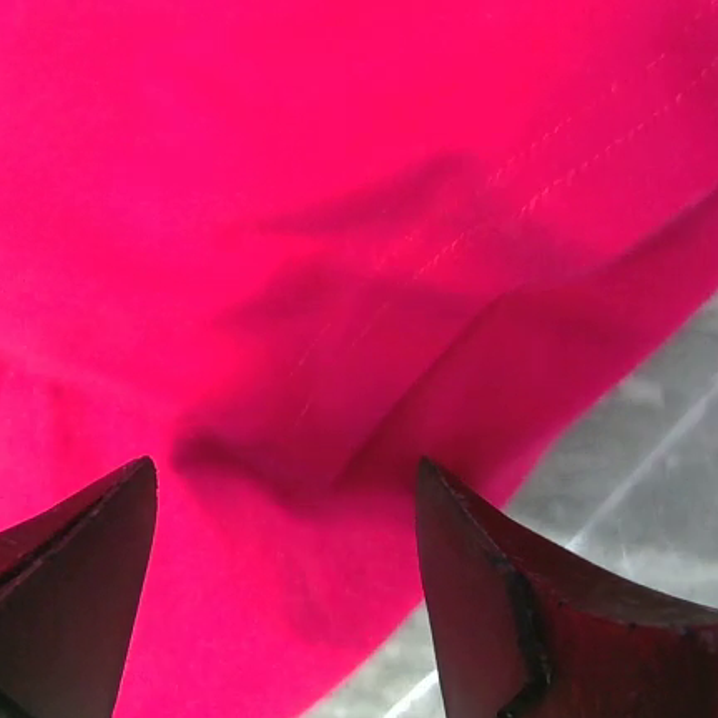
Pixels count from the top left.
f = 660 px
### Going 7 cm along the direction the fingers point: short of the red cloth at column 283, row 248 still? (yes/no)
no

